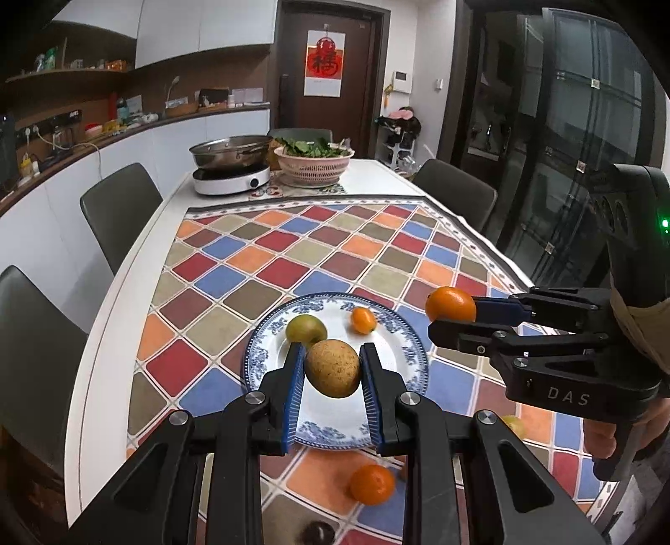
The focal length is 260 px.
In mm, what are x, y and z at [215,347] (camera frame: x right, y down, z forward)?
(-150, 80, 301)

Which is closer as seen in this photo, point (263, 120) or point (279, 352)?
point (279, 352)

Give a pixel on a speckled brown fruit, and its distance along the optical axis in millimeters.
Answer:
[332,368], 102 millimeters

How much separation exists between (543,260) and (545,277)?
0.094 m

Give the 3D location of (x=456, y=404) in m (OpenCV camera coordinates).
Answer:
(0.149, 0.143, 0.259)

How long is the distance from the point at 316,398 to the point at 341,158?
62.7cm

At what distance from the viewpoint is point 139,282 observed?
378 mm

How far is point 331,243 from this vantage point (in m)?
0.506

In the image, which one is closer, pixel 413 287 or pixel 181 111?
pixel 413 287

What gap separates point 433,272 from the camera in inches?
18.08

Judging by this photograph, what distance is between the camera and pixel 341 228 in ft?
1.829

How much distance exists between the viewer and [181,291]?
1.215 feet

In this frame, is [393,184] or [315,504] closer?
[315,504]

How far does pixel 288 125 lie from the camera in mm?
1952

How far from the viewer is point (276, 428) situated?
0.069m

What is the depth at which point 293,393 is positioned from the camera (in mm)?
85

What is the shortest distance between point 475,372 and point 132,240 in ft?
2.979
